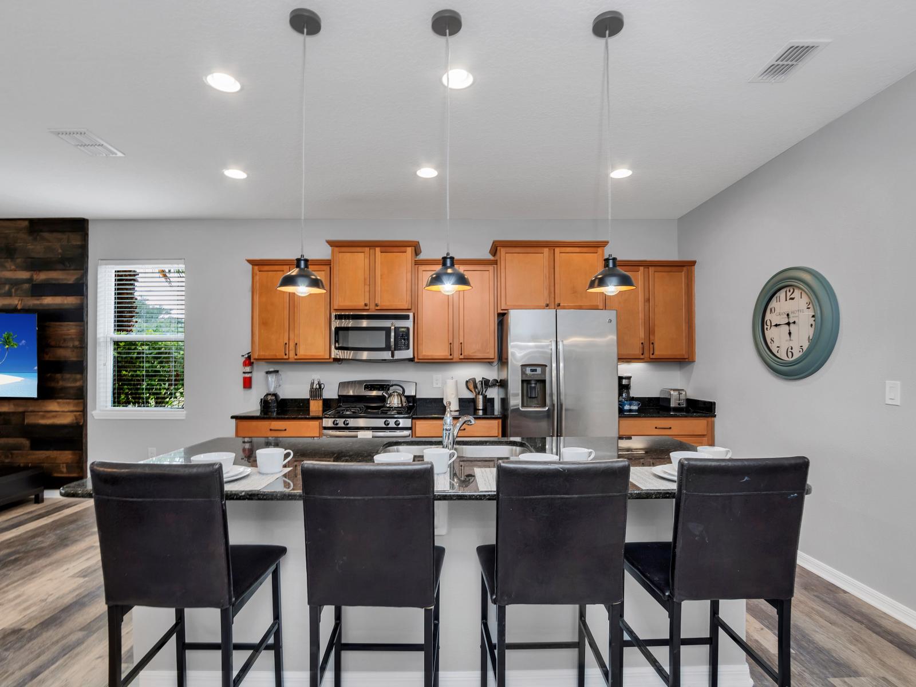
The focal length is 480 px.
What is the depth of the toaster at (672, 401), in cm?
456.2
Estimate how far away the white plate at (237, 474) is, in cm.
175.9
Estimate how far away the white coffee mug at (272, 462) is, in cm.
182.5
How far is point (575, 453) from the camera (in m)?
1.799
